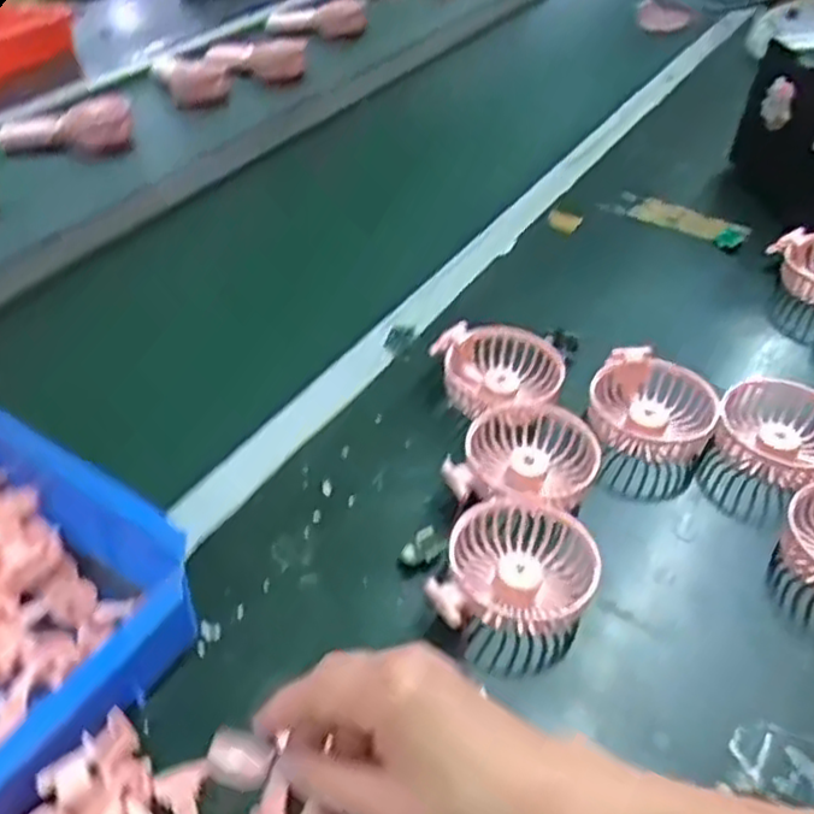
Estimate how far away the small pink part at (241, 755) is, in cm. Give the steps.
Edges: (208, 747), (270, 773)
Physical size: about 3.1 cm
Apparent size = sqrt((270 - 208)^2 + (773 - 747)^2) = 67 px
Focal length: about 820 px
Distance from the camera = focal length * physical size / apparent size = 820 * 3.1 / 67 = 37.9 cm
